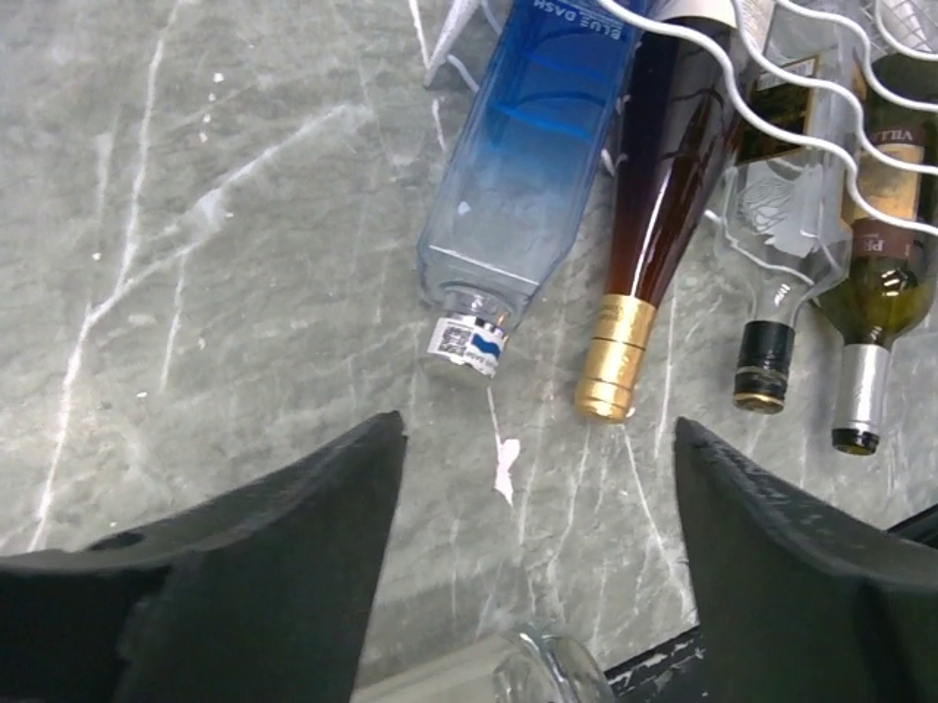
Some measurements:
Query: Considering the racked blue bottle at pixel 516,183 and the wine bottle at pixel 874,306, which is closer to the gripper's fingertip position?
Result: The racked blue bottle.
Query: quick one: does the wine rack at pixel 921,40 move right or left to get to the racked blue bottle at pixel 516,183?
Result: Left.
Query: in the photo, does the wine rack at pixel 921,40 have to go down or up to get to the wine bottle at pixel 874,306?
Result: Down.
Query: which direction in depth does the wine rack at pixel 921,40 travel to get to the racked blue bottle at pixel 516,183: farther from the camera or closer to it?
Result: Closer.
